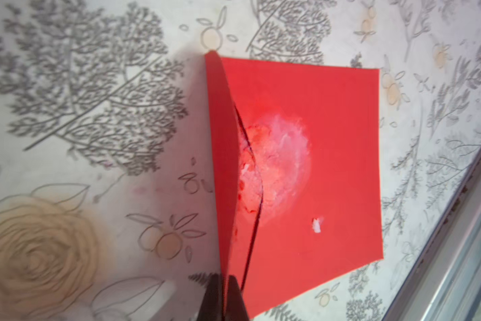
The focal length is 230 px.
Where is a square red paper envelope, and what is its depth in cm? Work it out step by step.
Position in the image: (294, 121)
Endpoints: (292, 64), (297, 295)
Size in the image = sqrt((297 - 292)**2 + (295 - 64)**2) = 231 px
True size ~ 11.0 cm
Distance from the camera = focal length * true size / size in the image = 230 * 11.0 / 231 = 11.0 cm
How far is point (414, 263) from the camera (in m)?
0.163
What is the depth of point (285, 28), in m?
0.105
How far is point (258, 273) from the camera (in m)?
0.107
